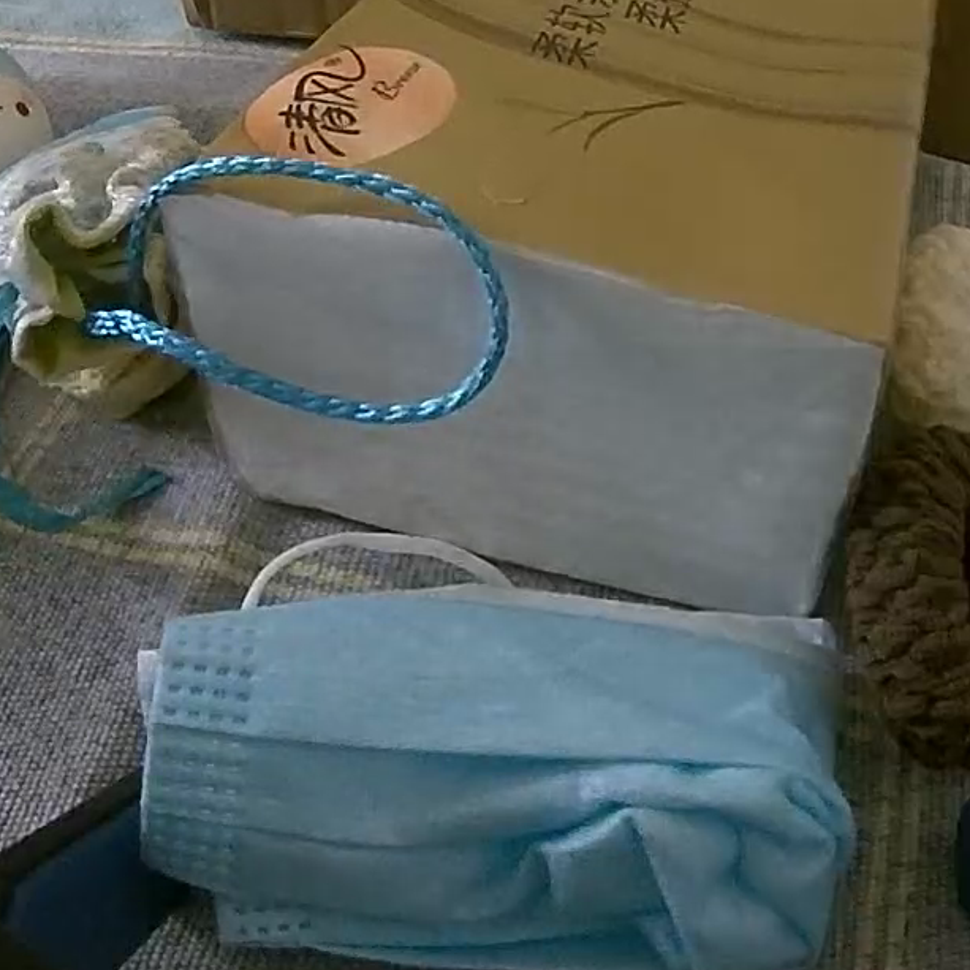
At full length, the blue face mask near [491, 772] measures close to 7.3 cm.
